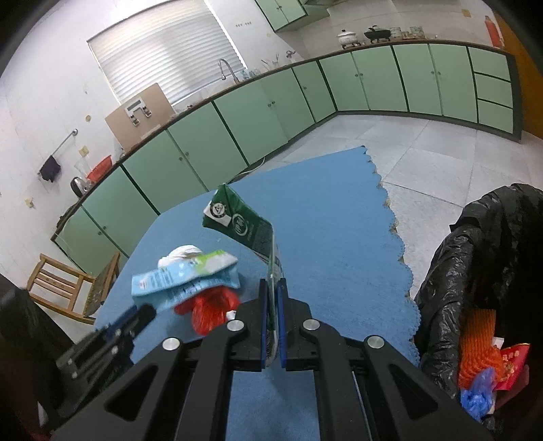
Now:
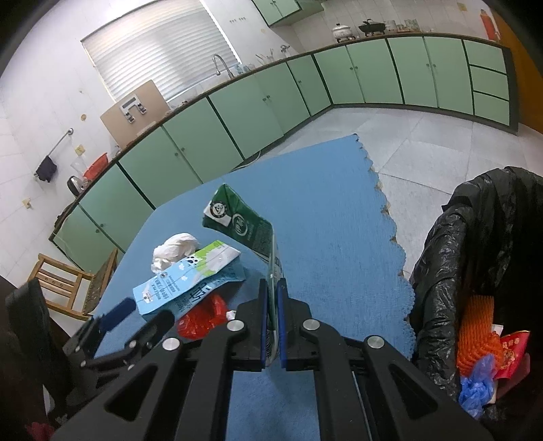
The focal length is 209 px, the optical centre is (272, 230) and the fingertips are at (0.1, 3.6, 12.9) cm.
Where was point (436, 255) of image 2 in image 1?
[443, 278]
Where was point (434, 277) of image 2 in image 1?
[441, 300]
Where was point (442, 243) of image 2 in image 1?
[450, 265]
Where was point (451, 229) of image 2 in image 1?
[459, 251]
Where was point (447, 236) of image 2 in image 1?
[454, 259]
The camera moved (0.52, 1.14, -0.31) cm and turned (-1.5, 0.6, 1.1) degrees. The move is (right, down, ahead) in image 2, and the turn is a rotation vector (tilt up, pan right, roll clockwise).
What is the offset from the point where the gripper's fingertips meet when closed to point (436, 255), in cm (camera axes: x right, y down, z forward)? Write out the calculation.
Same point in image 1: (443, 278)
Lens distortion: too large to triangulate
Estimated depth ≈ 12.1 cm
Right of the camera ≈ 12.4 cm
Down from the camera ≈ 1.9 cm
Offset = (right, down, depth) - fingertips = (12.4, 1.9, 12.1) - (0.1, 3.6, 12.9) = (12.3, -1.7, -0.8) cm
Is that point where the fingertips would close? no
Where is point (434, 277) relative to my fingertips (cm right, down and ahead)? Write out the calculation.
Same point in image 1: (441, 300)
Lens distortion: too large to triangulate
Estimated depth ≈ 11.1 cm
Right of the camera ≈ 11.4 cm
Down from the camera ≈ 3.3 cm
Offset = (right, down, depth) - fingertips = (11.4, 3.3, 11.1) - (0.1, 3.6, 12.9) = (11.3, -0.3, -1.8) cm
Is that point where the fingertips would close? no
